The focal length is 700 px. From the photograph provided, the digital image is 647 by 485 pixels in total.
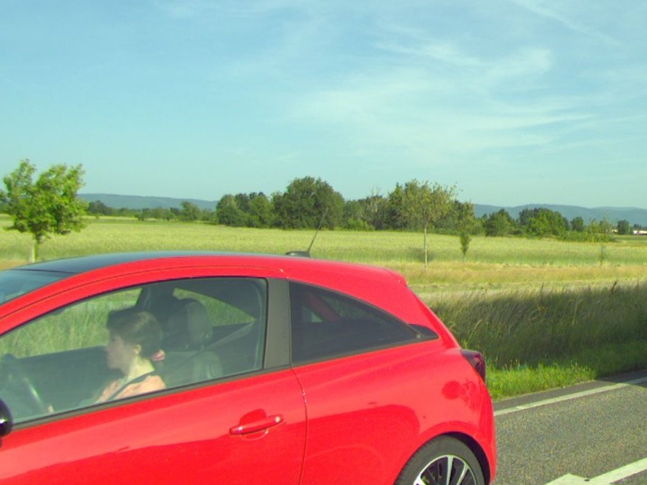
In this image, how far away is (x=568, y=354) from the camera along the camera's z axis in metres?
9.86

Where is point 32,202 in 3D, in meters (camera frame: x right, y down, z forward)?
(-9.67, -1.30, 25.27)

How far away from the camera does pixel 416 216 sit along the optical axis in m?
33.0

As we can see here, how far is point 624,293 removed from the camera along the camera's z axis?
62.8 ft

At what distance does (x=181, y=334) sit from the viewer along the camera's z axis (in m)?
3.71

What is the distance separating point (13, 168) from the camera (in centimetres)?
2717

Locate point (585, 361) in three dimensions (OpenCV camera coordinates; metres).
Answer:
(3.48, 1.51, 8.91)

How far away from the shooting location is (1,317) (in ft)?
7.60

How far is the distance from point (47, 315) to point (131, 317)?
0.43 m

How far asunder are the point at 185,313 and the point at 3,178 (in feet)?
81.9

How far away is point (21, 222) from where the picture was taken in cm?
2509

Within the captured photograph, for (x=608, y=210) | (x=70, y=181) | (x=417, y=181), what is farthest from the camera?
(x=608, y=210)

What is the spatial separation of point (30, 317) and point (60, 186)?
2519 centimetres

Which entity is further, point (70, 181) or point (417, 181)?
point (417, 181)

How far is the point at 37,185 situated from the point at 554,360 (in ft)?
71.2

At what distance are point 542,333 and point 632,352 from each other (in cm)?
240

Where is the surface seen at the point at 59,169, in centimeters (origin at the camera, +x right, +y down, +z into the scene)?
(-927, -253, 2662)

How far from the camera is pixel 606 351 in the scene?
980cm

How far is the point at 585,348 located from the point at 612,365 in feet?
7.04

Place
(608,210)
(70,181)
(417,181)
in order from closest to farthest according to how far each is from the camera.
(70,181) < (417,181) < (608,210)

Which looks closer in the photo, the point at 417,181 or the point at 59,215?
the point at 59,215

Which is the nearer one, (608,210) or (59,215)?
(59,215)

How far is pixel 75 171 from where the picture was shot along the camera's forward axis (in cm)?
2683
